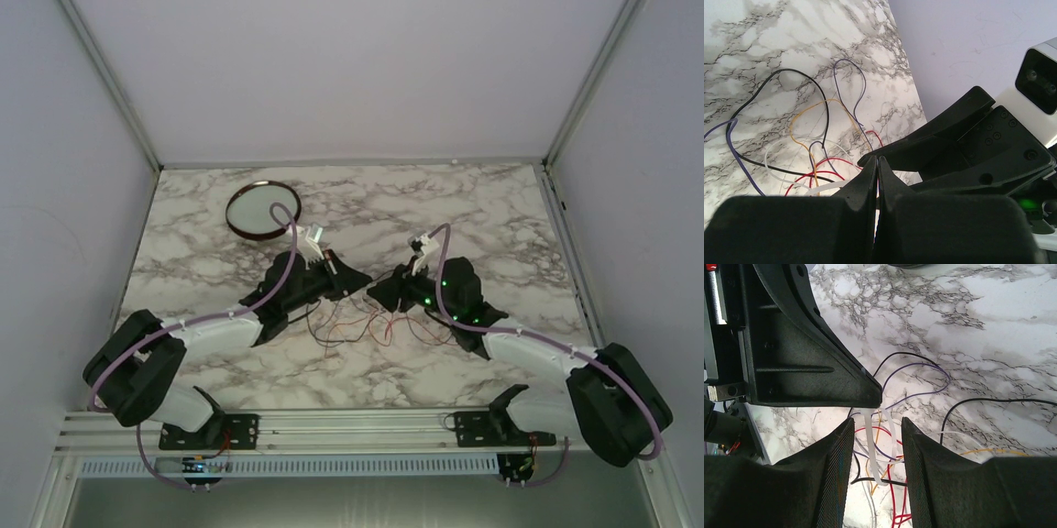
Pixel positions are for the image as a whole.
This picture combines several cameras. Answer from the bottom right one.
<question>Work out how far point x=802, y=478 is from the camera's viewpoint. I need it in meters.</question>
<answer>That's 0.050 m.</answer>
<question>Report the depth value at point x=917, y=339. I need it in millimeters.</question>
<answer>Roughly 336 mm.</answer>
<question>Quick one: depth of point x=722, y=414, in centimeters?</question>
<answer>Maybe 43.3 cm.</answer>
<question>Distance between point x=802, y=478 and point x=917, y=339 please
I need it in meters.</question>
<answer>Somewhere around 0.315 m.</answer>
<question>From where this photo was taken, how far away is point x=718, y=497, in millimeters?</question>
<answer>Depth: 30 mm.</answer>
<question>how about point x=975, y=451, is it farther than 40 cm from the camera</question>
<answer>No</answer>
